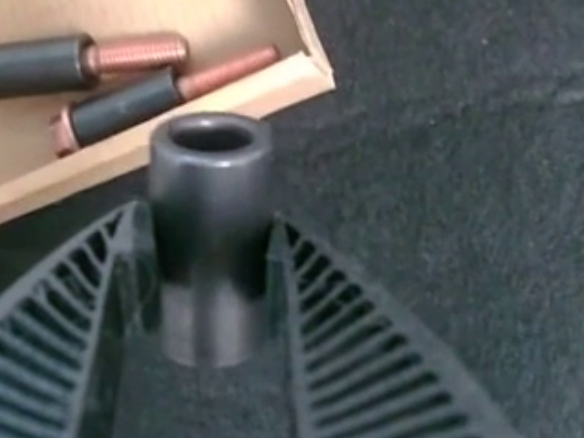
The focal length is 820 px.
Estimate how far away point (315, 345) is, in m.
0.102
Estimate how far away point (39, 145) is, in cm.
27.2
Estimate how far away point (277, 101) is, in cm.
23.8
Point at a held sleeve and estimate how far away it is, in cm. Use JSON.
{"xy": [209, 290], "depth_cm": 12.7}
